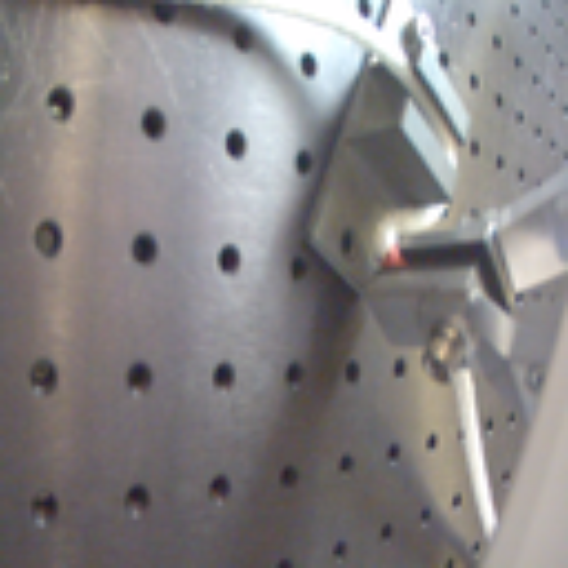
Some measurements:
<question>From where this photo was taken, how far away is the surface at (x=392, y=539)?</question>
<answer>17.7 cm</answer>
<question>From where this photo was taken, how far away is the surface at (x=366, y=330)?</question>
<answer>16.3 cm</answer>
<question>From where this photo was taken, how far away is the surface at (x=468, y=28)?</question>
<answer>20.2 cm</answer>
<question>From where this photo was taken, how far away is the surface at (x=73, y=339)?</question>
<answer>10.6 cm</answer>
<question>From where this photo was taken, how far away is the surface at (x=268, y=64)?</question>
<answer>13.7 cm</answer>
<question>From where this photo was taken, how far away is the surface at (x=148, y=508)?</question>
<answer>11.8 cm</answer>
